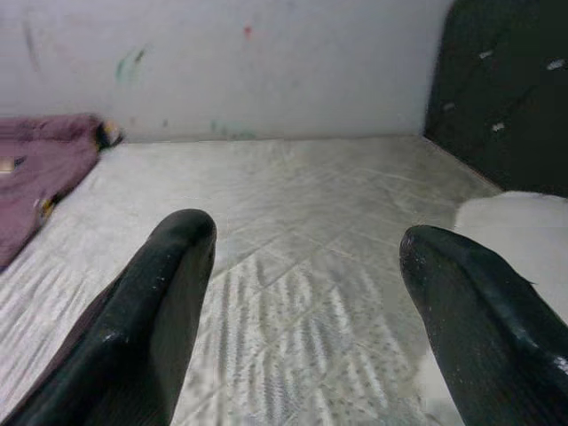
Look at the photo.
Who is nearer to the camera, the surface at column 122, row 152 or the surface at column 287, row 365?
The surface at column 287, row 365.
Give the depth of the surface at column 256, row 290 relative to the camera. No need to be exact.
0.67 m.
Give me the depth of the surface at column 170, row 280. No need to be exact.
0.07 m.
